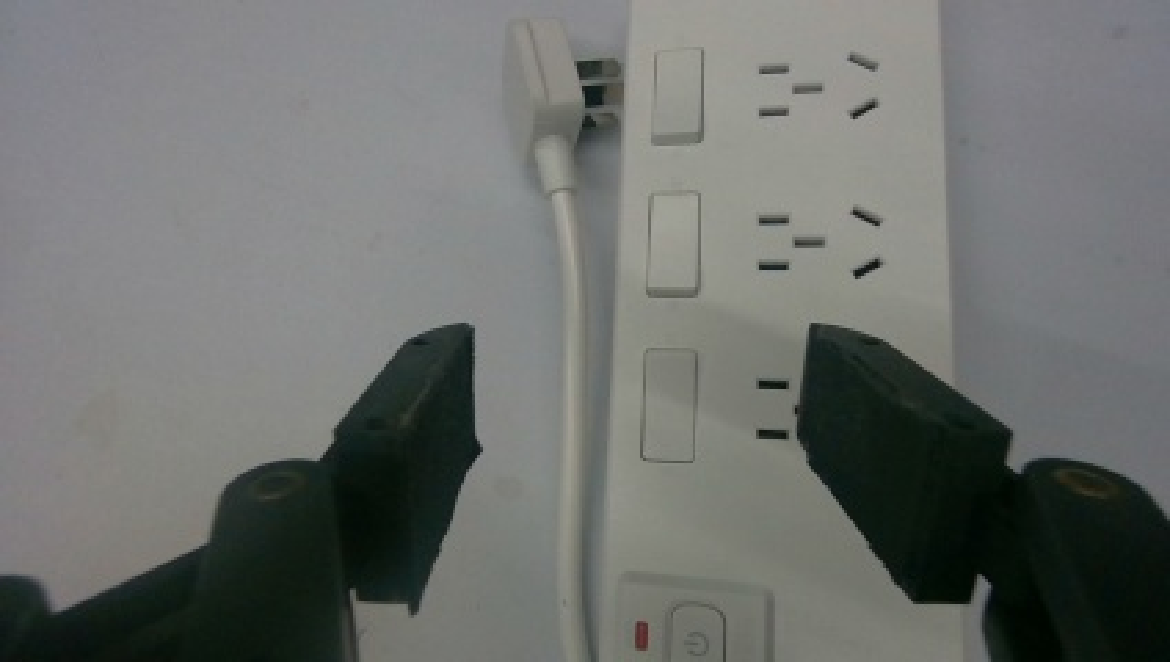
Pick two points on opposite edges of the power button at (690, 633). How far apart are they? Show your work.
True size: about 1.2 cm
Endpoints: (671, 633), (724, 633)
Apparent size = 724 - 671 = 53 px
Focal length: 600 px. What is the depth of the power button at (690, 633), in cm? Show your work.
Depth = focal length * true size / apparent size = 600 * 1.2 / 53 = 13.6 cm
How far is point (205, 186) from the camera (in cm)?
23.5
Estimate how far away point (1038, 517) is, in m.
0.062
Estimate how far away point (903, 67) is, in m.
0.153
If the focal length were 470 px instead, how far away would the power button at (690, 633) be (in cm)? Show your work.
Depth = focal length * true size / apparent size = 470 * 1.2 / 53 = 10.6 cm
